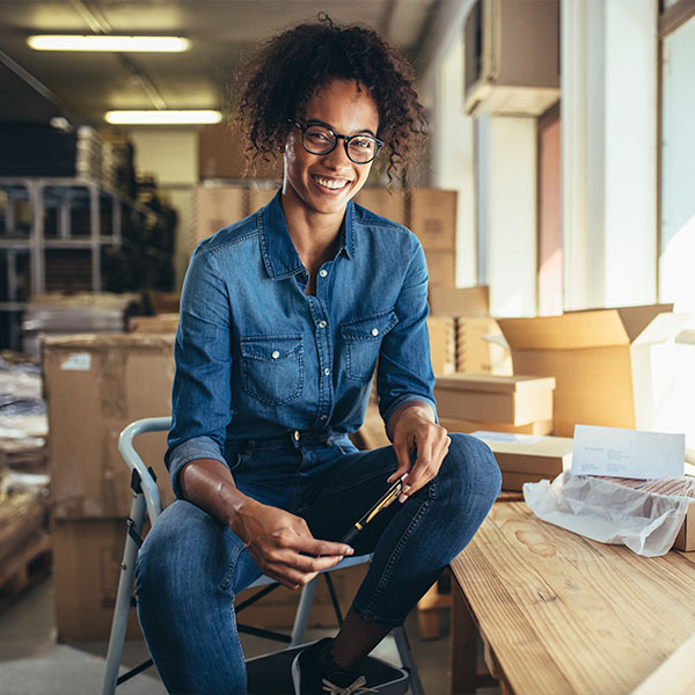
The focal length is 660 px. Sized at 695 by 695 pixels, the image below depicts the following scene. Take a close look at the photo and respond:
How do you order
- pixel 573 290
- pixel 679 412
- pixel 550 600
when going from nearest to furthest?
pixel 550 600 → pixel 679 412 → pixel 573 290

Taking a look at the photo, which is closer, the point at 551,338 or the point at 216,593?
the point at 216,593

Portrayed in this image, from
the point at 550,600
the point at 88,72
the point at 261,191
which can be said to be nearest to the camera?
the point at 550,600

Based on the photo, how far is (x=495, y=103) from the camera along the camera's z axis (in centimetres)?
301

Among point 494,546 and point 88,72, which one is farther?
point 88,72

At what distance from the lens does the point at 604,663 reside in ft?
2.42

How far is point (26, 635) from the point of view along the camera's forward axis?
6.86 ft

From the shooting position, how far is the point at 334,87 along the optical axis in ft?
3.90

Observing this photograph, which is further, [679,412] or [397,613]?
[679,412]

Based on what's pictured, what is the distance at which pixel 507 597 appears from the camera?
0.91m

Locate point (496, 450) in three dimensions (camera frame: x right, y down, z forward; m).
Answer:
(0.33, 0.23, 1.47)

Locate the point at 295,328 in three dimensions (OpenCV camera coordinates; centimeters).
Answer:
(-10, -4, 125)

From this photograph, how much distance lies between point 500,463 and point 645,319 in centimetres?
49

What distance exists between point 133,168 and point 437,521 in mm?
6899

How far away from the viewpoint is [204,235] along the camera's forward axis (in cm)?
343

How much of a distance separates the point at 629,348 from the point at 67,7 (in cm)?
494

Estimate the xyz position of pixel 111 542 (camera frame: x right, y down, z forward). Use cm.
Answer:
(-73, 60, 204)

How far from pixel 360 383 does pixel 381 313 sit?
0.48ft

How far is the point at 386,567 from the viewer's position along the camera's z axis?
1021mm

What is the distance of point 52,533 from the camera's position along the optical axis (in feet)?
6.63

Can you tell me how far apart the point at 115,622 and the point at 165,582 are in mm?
571

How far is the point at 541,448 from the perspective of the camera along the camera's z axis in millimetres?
1487

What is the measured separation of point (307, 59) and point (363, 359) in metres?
0.57
